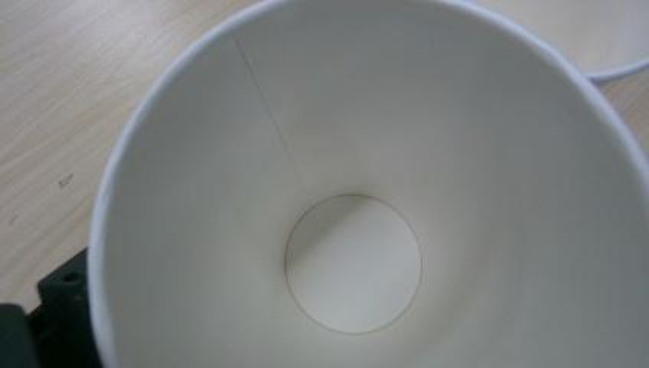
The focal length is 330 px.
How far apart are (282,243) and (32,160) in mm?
154

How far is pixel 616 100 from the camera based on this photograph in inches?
6.62

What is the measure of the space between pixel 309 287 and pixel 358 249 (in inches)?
1.10

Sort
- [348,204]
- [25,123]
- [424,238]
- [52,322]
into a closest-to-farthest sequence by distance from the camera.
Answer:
[52,322] → [424,238] → [348,204] → [25,123]

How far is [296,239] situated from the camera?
155 millimetres

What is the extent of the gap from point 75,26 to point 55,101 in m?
0.055

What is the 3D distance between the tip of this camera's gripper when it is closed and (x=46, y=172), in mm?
176

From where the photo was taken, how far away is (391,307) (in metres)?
0.144

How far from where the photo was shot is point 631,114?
0.165m

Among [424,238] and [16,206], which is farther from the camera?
[16,206]

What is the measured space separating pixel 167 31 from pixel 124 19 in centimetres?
3.2

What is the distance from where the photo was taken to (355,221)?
15.6cm

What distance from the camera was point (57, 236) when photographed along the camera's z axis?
6.62 inches

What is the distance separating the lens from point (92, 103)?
19.1 cm

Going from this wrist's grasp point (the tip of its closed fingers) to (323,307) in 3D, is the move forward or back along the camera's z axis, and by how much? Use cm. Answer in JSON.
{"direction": "forward", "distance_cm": 3.3}

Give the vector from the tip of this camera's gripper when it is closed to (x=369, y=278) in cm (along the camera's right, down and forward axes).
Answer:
(1.0, 3.6, 3.7)

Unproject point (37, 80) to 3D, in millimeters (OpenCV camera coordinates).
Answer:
(-173, -62, 199)

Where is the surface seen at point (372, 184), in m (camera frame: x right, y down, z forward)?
(0.022, 0.001, 0.145)

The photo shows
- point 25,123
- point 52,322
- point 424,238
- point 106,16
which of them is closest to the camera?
point 52,322

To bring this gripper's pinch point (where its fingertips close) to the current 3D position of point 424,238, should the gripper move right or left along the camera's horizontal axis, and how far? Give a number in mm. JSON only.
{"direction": "right", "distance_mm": 31}

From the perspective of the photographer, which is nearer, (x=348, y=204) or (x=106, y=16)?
(x=348, y=204)

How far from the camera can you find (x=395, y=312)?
5.61 inches

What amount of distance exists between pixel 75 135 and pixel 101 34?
0.070 metres

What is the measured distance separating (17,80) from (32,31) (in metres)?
0.037

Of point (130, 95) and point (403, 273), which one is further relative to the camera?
point (130, 95)

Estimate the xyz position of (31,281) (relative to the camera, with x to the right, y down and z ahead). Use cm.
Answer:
(-14.3, 4.8, 16.2)

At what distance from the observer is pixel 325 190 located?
0.151m
